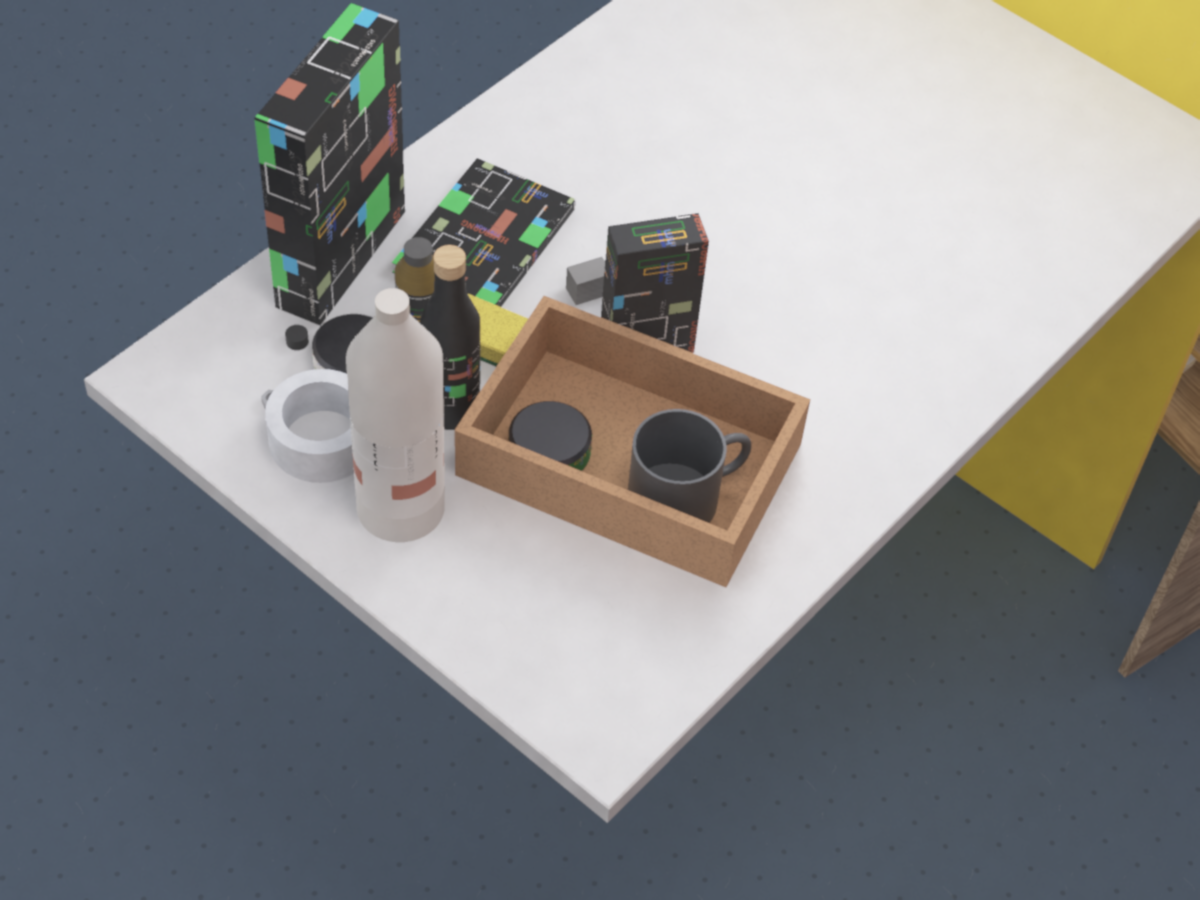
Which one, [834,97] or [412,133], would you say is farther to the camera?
[412,133]

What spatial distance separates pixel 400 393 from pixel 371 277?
1.387 feet

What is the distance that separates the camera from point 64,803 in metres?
2.813

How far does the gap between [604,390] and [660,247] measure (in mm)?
185

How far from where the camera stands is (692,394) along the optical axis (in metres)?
2.157

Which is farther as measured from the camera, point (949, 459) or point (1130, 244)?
point (1130, 244)

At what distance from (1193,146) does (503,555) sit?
1.005 m

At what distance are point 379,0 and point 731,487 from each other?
1.990 m

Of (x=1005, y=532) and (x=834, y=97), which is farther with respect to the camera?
(x=1005, y=532)

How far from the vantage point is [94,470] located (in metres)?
3.150

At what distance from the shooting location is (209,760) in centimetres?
286.4

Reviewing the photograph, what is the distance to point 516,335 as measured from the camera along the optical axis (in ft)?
7.185

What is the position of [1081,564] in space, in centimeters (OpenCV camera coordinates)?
(72.6, 17.3, 313.9)

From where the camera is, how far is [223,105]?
143.26 inches

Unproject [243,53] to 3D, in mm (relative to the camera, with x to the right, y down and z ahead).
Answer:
(-638, -709, 3721)

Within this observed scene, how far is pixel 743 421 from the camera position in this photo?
2153mm

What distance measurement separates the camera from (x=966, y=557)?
10.287 feet
